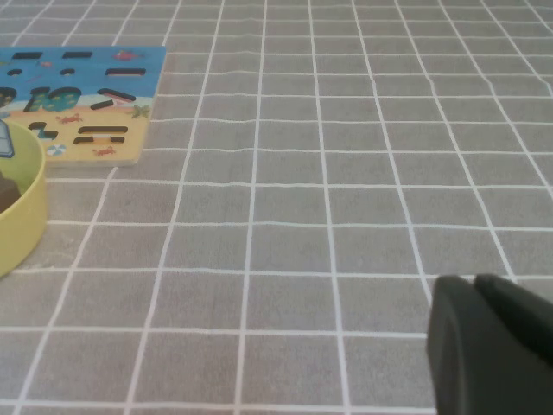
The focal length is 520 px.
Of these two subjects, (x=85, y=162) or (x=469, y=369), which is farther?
(x=85, y=162)

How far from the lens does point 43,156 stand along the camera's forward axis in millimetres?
295

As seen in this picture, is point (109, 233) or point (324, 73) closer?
point (109, 233)

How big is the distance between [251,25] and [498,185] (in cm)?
31.2

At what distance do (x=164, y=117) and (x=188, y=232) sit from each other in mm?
134

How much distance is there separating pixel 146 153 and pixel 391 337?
0.215 m

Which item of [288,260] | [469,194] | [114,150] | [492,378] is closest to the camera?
[492,378]

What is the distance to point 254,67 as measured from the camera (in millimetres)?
470

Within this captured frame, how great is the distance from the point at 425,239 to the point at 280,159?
4.55 inches

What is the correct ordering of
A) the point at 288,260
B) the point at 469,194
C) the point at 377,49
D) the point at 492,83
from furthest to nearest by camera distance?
the point at 377,49, the point at 492,83, the point at 469,194, the point at 288,260

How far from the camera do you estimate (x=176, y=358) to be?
0.818 feet

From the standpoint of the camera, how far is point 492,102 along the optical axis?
0.424 meters

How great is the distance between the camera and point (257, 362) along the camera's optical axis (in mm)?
247

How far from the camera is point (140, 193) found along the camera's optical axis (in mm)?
340

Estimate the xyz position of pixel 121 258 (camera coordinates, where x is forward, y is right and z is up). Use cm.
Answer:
(29.8, -8.4, -2.5)

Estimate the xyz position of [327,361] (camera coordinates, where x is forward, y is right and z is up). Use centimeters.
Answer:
(24.7, 2.7, -7.0)

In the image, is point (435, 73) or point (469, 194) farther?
point (435, 73)

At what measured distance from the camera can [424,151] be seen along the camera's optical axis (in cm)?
37.3

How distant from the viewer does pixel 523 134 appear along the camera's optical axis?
0.390 metres

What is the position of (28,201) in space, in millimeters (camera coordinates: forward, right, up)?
(272, -124, 7)

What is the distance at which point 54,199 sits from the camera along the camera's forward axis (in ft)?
1.105

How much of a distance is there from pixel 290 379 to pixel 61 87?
1.056 feet

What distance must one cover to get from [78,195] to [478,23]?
434 millimetres
